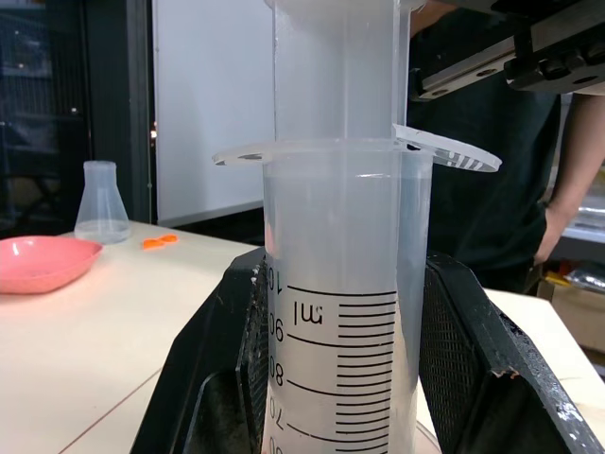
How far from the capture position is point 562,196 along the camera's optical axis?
31.66 inches

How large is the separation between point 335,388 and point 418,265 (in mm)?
31

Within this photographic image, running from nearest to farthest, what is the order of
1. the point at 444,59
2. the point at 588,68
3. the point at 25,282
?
the point at 588,68, the point at 444,59, the point at 25,282

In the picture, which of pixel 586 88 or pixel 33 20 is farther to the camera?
pixel 33 20

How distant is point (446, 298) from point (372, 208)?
0.074 ft

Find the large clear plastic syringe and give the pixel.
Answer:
(335, 285)

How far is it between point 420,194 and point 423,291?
0.022 m

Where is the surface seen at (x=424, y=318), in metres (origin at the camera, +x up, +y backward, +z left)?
(-0.020, -0.082, -0.027)

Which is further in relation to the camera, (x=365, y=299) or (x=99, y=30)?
(x=99, y=30)

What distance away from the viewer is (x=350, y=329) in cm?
7.4

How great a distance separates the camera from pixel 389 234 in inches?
2.93

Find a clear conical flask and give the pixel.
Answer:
(101, 203)

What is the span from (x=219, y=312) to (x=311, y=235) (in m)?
0.023

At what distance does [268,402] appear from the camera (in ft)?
0.289

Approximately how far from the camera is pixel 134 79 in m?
0.955

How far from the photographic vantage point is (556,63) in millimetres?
103

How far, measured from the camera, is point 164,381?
6.1 centimetres

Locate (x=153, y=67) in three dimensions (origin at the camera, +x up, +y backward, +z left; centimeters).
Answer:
(43.4, -99.0, 40.3)

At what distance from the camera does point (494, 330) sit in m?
0.064
